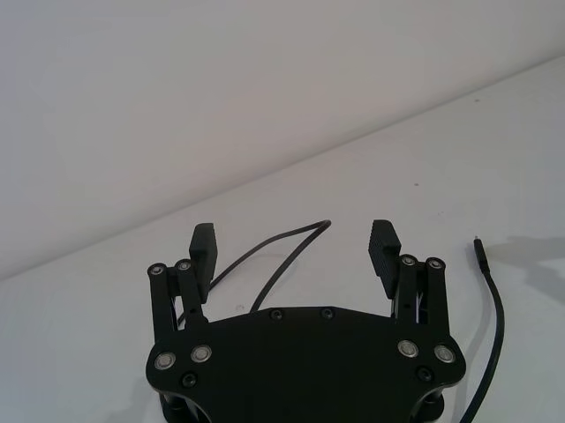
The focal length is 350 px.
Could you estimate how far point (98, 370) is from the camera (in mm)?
333

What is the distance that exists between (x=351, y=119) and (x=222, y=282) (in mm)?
351

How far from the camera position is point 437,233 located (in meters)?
0.376

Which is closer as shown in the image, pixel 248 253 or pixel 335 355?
pixel 335 355

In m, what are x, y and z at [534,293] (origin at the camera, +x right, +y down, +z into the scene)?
(0.218, 0.069, 0.296)

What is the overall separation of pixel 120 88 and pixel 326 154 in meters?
0.320

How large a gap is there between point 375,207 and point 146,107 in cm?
31.6

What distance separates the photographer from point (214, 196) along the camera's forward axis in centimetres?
54.0

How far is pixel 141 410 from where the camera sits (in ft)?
0.953

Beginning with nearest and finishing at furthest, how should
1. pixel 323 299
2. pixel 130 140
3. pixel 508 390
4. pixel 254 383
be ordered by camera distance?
1. pixel 254 383
2. pixel 508 390
3. pixel 323 299
4. pixel 130 140

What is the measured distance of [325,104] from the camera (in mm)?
537

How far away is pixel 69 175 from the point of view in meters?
0.450

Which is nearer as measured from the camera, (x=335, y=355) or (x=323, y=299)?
(x=335, y=355)

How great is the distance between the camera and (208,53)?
16.98 inches

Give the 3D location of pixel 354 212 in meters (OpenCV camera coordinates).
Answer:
(0.091, 0.000, 0.434)

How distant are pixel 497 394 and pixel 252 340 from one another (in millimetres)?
216

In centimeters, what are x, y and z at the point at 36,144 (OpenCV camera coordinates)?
(-29.7, -8.3, 41.6)

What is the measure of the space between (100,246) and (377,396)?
49.4cm

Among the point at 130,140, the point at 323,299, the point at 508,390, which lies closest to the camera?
the point at 508,390

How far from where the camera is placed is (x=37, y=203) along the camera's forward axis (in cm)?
44.7

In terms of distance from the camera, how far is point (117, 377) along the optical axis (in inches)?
12.75

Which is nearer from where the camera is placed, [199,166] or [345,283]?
[345,283]

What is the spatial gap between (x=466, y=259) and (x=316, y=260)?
148 millimetres
